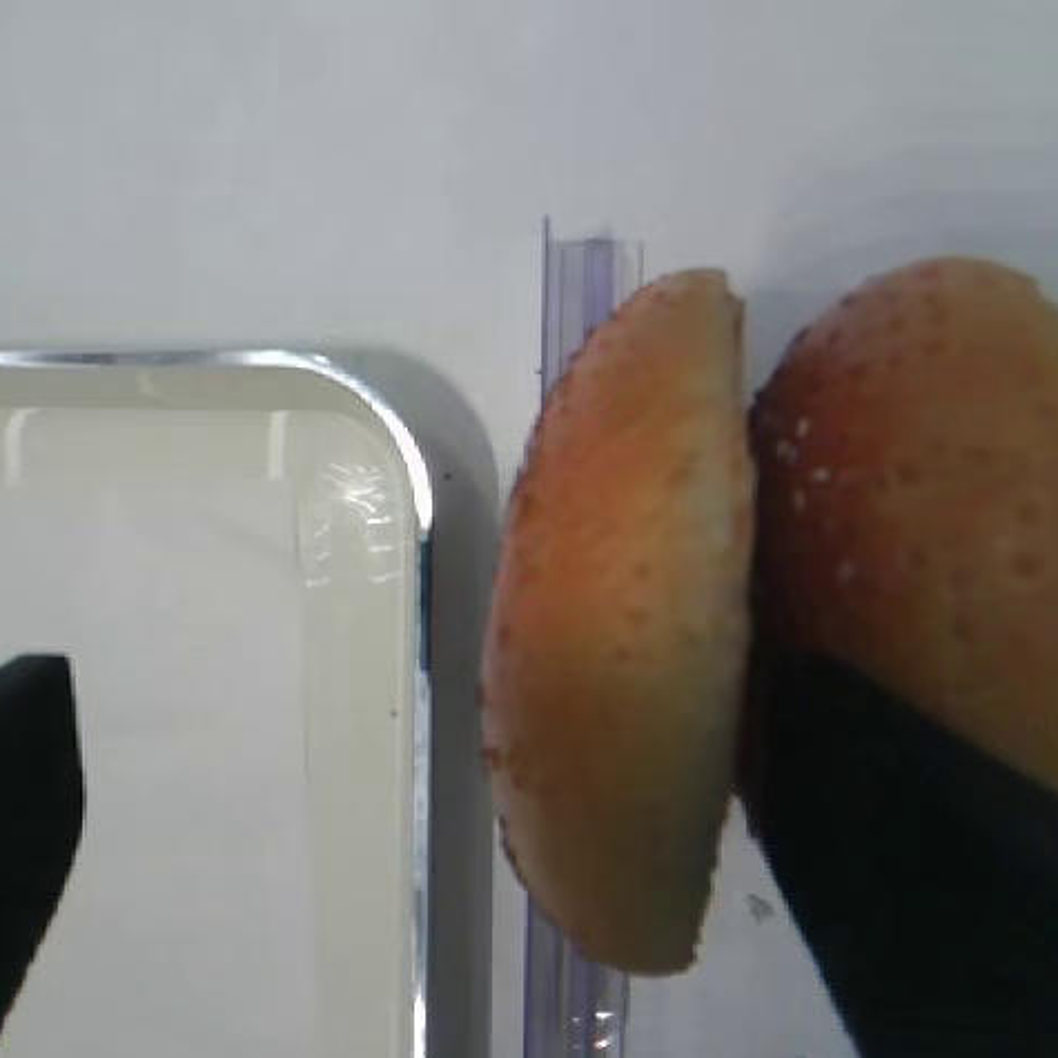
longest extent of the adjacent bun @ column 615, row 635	8.2 centimeters
